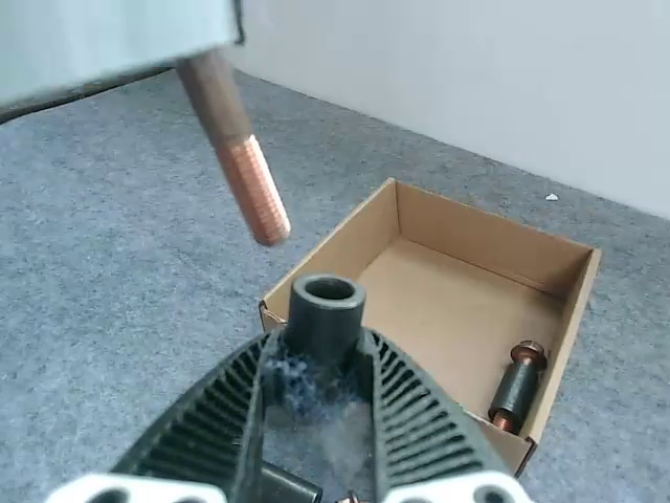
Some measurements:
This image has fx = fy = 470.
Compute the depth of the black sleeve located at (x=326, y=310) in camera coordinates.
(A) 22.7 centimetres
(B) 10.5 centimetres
(B) 10.5 centimetres
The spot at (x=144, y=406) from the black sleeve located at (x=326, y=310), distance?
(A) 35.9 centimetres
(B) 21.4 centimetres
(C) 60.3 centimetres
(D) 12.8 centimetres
(B) 21.4 centimetres
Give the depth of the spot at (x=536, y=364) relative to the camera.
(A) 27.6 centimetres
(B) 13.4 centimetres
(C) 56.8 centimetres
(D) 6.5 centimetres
(A) 27.6 centimetres
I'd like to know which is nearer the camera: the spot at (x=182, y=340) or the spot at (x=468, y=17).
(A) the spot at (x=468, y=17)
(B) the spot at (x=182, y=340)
(B) the spot at (x=182, y=340)
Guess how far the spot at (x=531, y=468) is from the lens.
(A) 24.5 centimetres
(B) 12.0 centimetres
(A) 24.5 centimetres
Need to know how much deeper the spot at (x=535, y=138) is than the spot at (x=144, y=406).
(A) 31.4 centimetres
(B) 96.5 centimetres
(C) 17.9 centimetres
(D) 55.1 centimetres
(C) 17.9 centimetres
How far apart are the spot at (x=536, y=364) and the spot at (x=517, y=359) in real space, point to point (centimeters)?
1.0 centimetres.
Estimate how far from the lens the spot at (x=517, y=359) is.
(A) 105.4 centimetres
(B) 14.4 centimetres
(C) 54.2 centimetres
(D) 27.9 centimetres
(D) 27.9 centimetres
